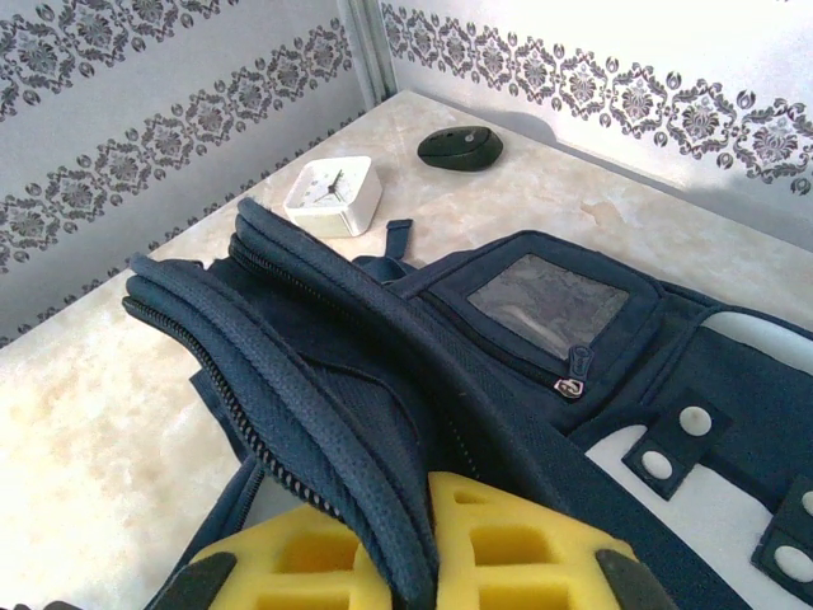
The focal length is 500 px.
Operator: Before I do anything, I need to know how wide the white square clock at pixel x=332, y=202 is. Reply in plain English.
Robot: Somewhere near 0.099 m.
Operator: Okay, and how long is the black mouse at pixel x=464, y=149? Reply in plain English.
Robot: Probably 0.097 m.
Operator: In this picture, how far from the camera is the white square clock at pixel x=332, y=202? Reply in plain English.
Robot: Close to 0.519 m.
